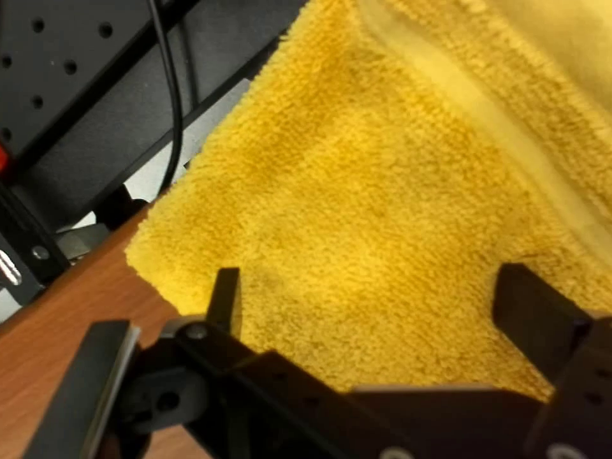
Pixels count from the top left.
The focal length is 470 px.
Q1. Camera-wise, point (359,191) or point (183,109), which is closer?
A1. point (359,191)

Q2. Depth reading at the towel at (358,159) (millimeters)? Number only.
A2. 167

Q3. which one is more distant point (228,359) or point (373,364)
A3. point (373,364)

